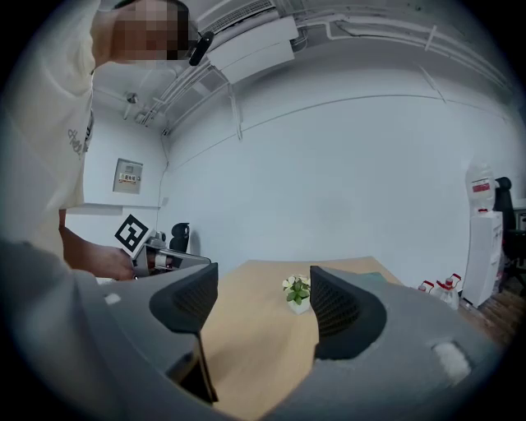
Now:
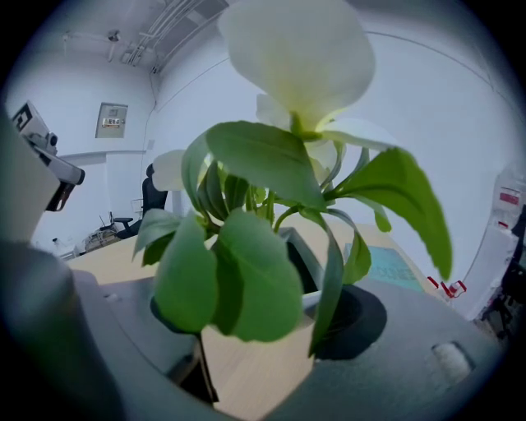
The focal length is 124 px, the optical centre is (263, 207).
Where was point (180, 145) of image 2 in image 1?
[198, 207]
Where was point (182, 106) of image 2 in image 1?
[198, 172]
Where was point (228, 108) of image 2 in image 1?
[242, 181]
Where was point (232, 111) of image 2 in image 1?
[245, 183]
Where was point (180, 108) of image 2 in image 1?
[195, 174]
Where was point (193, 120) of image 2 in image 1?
[210, 187]
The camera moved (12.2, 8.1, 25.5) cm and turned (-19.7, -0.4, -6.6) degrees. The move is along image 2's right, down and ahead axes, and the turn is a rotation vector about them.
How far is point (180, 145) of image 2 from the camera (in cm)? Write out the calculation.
Match in image 1: (198, 207)
Lens distortion: too large to triangulate
Depth by eye ≈ 111.3 cm
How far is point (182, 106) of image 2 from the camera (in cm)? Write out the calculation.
Match in image 1: (198, 172)
Lens distortion: too large to triangulate
Depth by eye ≈ 100.1 cm
